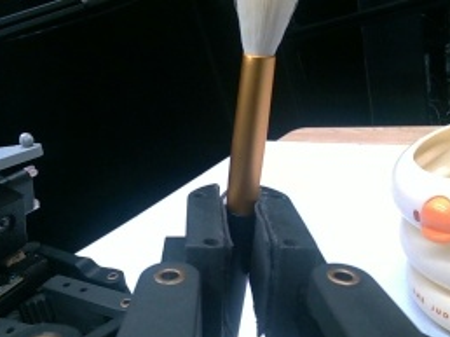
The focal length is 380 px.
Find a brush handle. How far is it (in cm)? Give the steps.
Location: (259, 65)
Opposite edges: (240, 214), (259, 56)
Size in the image = sqrt((259 - 240)^2 + (214 - 56)^2) = 159 px
Actual size: about 4.0 cm
Distance from the camera = focal length * actual size / size in the image = 380 * 4.0 / 159 = 9.6 cm
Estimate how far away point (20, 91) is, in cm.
104.3
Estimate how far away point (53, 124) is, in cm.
111.1
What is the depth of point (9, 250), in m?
0.179
